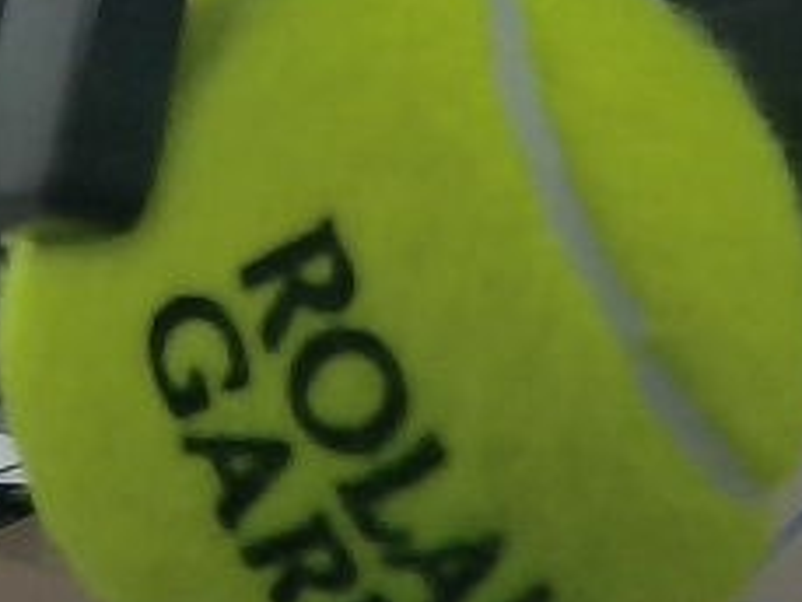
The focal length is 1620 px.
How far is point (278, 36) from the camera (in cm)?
14.2
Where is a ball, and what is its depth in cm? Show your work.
Location: (422, 421)
Endpoints: (165, 149), (750, 571)
Size in pixels = sqrt((750 - 165)^2 + (571 - 149)^2) = 721 px
Physical size ≈ 6.4 cm
Depth = focal length * physical size / size in pixels = 1620 * 6.4 / 721 = 14.4 cm
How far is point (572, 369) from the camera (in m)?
0.135
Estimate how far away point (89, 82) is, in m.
0.135
